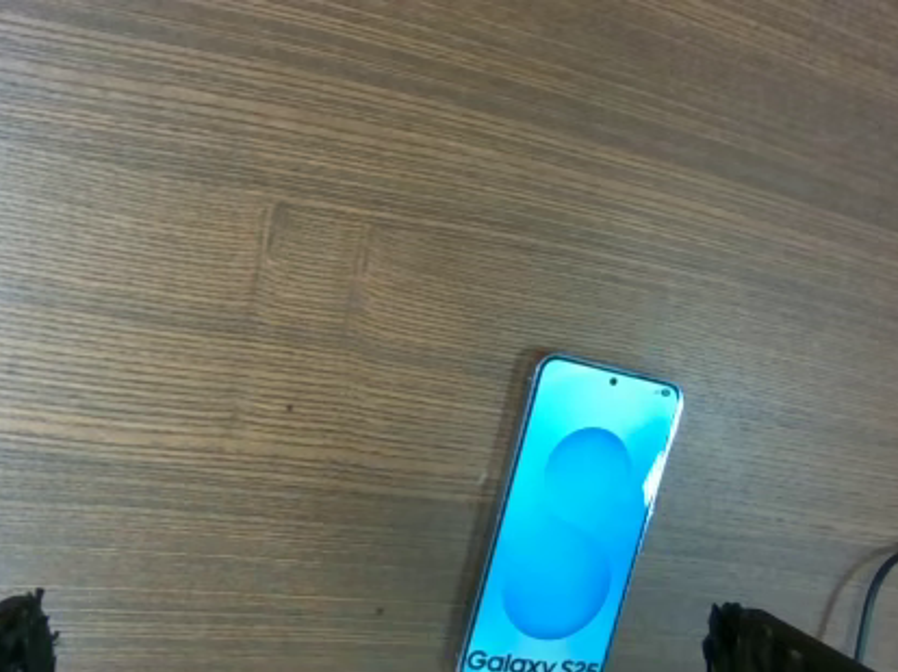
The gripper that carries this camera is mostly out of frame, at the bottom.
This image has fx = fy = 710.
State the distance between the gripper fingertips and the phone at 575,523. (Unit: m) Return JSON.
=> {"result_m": 0.220}
